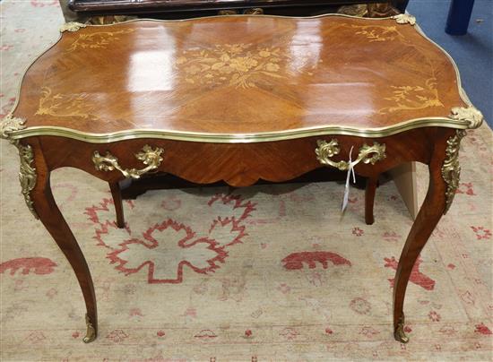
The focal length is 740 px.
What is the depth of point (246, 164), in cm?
184.0
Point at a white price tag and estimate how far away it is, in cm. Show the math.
Position in the image: (348, 183)
Edges: (343, 211), (352, 146)
Size in the image = √((352 − 343)² + (211 − 146)²) = 66 px
True size ≈ 16.6 cm
Depth = focal length × true size / size in the image = 740 × 16.6 / 66 = 186.1 cm
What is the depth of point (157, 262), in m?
2.491
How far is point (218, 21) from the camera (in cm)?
226.4
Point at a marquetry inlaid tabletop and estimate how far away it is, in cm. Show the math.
Position in the image: (243, 76)
Edges: (24, 80), (454, 73)
Size in the image = √((454 − 24)² + (80 − 73)²) = 430 px
True size ≈ 114.6 cm
Depth = focal length × true size / size in the image = 740 × 114.6 / 430 = 197.2 cm
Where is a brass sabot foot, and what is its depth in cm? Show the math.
Position in the image: (90, 331)
Edges: (88, 315), (90, 342)
Size in the image = √((90 − 88)² + (342 − 315)²) = 27 px
True size ≈ 8.2 cm
Depth = focal length × true size / size in the image = 740 × 8.2 / 27 = 224.7 cm
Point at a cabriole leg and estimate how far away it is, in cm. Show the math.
Position in the image: (426, 220)
Edges: (393, 335), (458, 131)
Size in the image = √((458 − 393)² + (335 − 131)²) = 214 px
True size ≈ 55.2 cm
Depth = focal length × true size / size in the image = 740 × 55.2 / 214 = 190.9 cm
